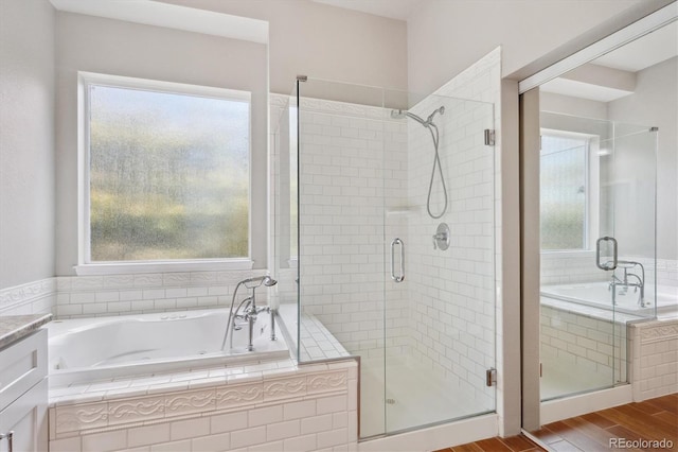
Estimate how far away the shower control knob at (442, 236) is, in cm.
237.9
